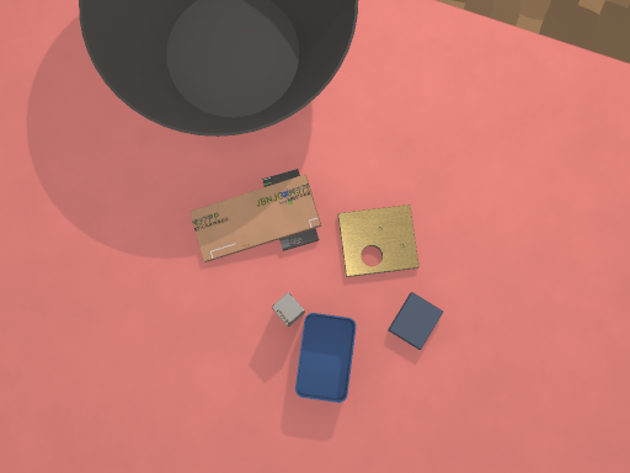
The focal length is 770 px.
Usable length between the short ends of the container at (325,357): 0.080 m
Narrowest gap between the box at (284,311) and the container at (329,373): 0.005 m
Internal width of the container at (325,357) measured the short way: 0.049 m
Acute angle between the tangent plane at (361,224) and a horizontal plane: 0 degrees
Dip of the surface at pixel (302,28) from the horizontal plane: 65 degrees
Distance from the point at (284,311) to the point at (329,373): 0.100 m
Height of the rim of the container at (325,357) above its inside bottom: 0.042 m
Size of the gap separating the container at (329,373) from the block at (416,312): 0.035 m
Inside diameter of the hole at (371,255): 0.023 m
